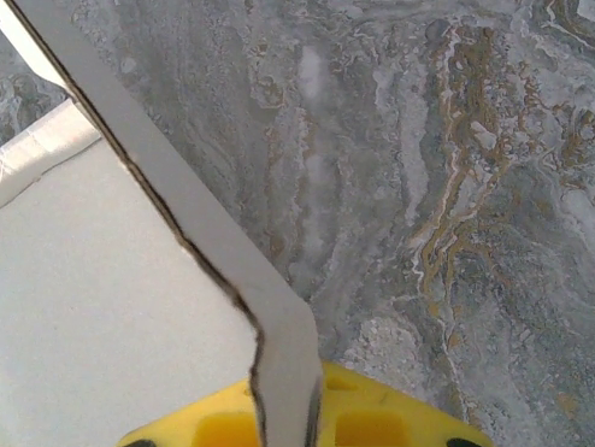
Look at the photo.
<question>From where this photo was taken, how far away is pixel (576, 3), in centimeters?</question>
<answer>23.8</answer>
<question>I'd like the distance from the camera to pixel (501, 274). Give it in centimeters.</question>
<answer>20.9</answer>
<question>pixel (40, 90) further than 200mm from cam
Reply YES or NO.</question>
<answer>YES</answer>
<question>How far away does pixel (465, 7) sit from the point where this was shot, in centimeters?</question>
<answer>25.0</answer>
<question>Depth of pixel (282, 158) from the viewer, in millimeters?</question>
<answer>246</answer>
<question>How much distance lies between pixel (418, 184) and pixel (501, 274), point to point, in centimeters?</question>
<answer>5.5</answer>
